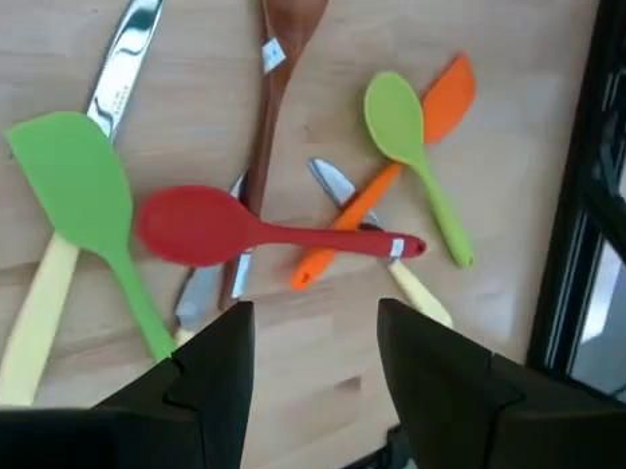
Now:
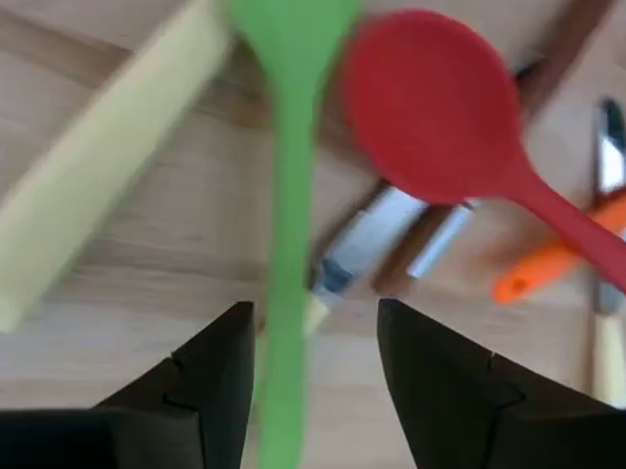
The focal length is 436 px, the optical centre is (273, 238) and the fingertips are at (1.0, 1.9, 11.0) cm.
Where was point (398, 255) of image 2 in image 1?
[224, 288]
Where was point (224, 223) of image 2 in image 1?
[114, 315]
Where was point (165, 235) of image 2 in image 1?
[87, 331]
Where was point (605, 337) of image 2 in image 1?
[399, 277]
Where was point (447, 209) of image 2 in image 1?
[237, 258]
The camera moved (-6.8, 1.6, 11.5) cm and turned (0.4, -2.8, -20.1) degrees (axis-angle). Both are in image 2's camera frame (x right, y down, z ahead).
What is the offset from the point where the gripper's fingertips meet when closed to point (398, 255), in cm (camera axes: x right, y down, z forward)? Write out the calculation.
Match in image 1: (224, 288)
Lens distortion: small
Corrected for the turn = (224, 288) rotated by (-0.4, 2.8, 20.1) degrees = (230, 275)
Parallax in x = 230 - 398 = -168 px
Pixels from centre = 230 - 273 = -43 px
Depth = (focal length × move right - pixels from centre × move ahead) / parallax = (436 × (-6.8) - (-43) × 11.5) / (-168) = (-2964.8 - (-494.5)) / (-168) = -2470.3 / (-168) = 14.7 cm
Right of the camera = (x - centre x) × depth / focal length = (398 - 273) × 14.7 / 436 = 4.2 cm
Down from the camera = (y - centre y) × depth / focal length = (255 - 238) × 14.7 / 436 = 0.6 cm
From the fingertips = (right, down, depth) - fingertips = (4.2, 0.6, 14.7) - (1.0, 1.9, 11.0) = (3.2, -1.3, 3.7) cm
Would closing now pinch that exact spot? no
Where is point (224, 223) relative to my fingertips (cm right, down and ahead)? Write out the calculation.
Match in image 1: (114, 315)
Lens distortion: small
Corrected for the turn = (114, 315) rotated by (-0.4, 2.8, 20.1) degrees = (120, 262)
Parallax in x = 120 - 224 = -104 px
Pixels from centre = 120 - 273 = -153 px
Depth = (focal length × move right - pixels from centre × move ahead) / parallax = (436 × (-6.8) - (-153) × 11.5) / (-104) = (-2964.8 - (-1759.5)) / (-104) = -1205.3 / (-104) = 11.6 cm
Right of the camera = (x - centre x) × depth / focal length = (224 - 273) × 11.6 / 436 = -1.3 cm
Down from the camera = (y - centre y) × depth / focal length = (223 - 238) × 11.6 / 436 = -0.4 cm
From the fingertips = (right, down, depth) - fingertips = (-1.3, -0.4, 11.6) - (1.0, 1.9, 11.0) = (-2.3, -2.3, 0.6) cm
Would closing now pinch that exact spot? no
